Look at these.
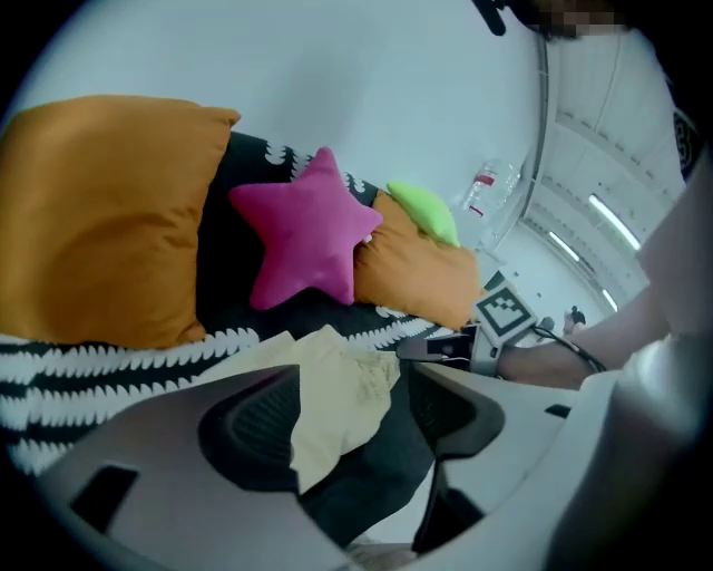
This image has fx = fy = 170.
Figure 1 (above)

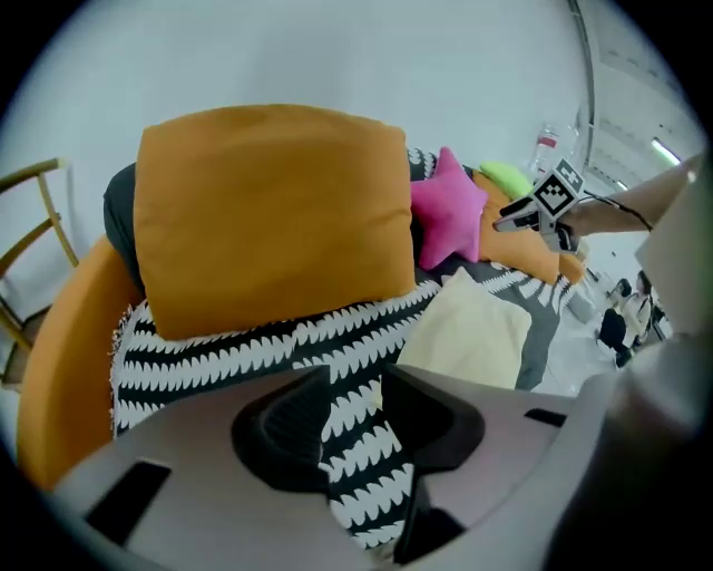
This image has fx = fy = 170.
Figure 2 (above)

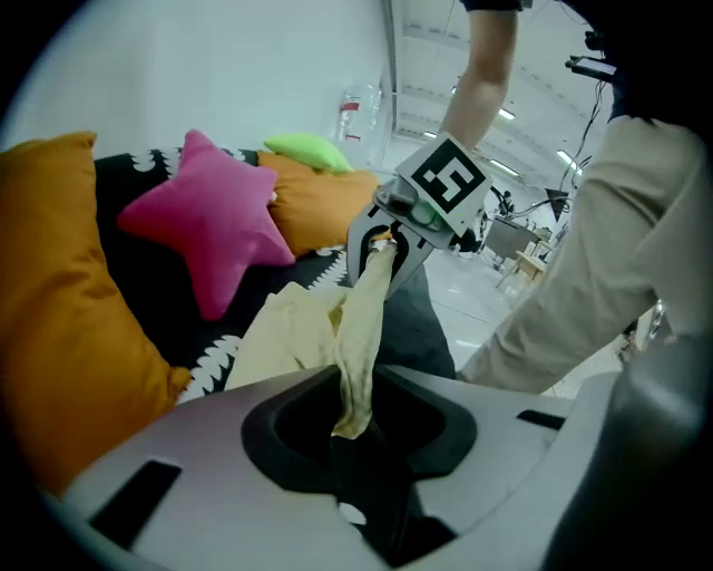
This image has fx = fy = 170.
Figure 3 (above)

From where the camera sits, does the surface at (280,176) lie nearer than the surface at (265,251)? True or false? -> false
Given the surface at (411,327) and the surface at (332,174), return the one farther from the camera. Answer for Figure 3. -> the surface at (332,174)
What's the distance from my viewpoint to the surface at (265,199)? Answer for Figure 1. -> 272 mm
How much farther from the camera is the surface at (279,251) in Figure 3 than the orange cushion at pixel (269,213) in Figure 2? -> 158 mm
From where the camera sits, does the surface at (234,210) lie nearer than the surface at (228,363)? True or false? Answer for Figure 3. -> false
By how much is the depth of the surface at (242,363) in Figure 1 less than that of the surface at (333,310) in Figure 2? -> 93 mm
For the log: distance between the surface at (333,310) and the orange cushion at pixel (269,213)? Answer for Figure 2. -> 191 mm
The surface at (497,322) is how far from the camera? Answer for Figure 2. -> 308 mm
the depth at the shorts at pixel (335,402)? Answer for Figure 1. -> 214 mm
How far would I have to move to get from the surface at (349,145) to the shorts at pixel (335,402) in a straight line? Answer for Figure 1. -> 659 mm
